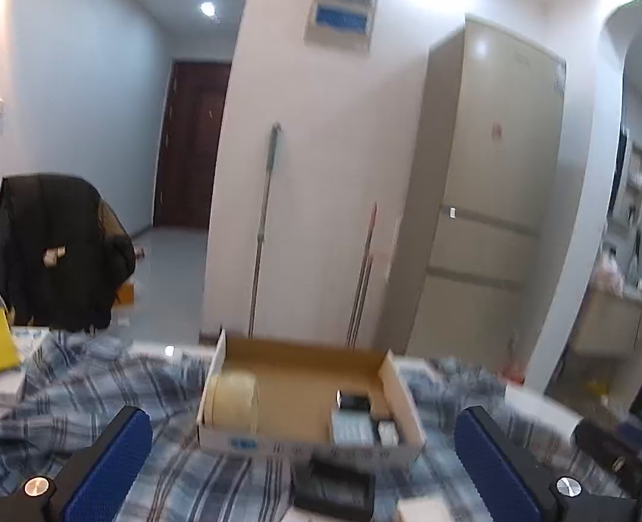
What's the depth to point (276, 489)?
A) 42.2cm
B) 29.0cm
B)
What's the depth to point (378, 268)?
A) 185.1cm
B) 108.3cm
A)
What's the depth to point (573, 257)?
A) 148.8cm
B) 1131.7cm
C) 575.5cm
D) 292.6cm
A)
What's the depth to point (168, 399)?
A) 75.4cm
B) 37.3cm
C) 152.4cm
B)
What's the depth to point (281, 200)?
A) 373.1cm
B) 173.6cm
B)
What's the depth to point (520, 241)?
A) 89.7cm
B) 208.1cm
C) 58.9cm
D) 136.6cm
D)
